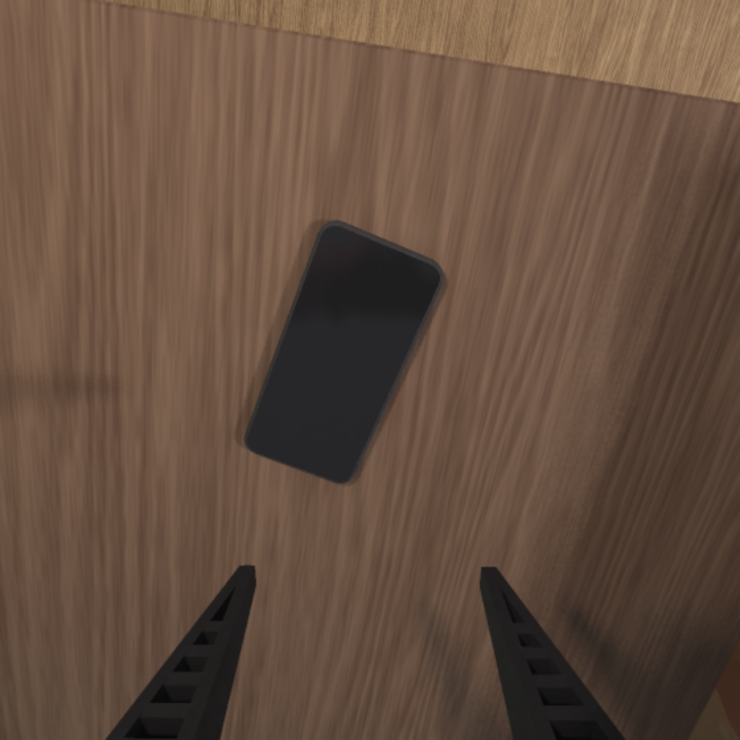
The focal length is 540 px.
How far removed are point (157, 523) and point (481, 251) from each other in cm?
25.7

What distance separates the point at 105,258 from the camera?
0.283m

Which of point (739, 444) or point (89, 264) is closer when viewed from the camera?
point (89, 264)

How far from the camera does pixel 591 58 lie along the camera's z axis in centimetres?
90.9

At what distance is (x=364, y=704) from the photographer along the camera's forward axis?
1.285ft

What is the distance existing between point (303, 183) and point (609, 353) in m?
0.186

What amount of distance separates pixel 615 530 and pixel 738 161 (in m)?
0.214

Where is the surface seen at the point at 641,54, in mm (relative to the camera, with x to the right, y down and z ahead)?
(457, -531, 905)

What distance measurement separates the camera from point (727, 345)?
0.290m

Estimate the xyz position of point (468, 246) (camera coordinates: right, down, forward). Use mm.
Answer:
(50, -63, 276)

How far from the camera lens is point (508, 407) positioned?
1.005ft

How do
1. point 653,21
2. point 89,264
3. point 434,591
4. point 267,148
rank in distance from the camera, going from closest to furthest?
1. point 267,148
2. point 89,264
3. point 434,591
4. point 653,21

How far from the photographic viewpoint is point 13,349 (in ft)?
0.993

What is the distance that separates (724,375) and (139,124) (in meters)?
0.332

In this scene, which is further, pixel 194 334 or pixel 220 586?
pixel 220 586

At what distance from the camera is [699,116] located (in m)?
0.252

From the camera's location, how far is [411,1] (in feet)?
2.914
